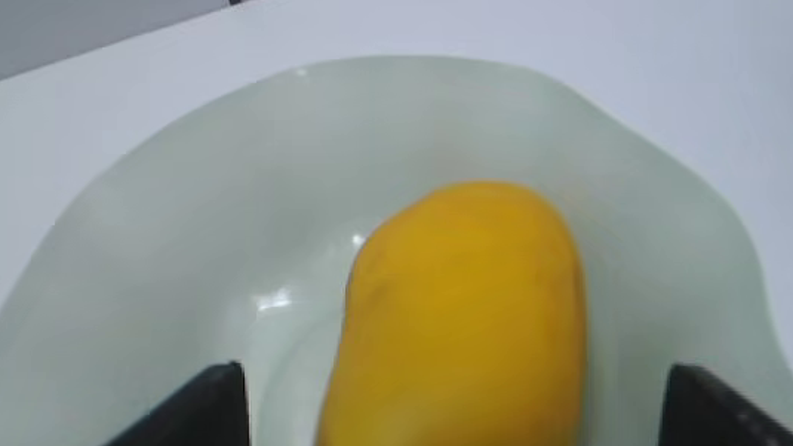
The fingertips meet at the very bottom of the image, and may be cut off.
how far till the fingertips are even with the mango at x=457, y=354
Reply in plain English.
Around 5.6 cm forward.

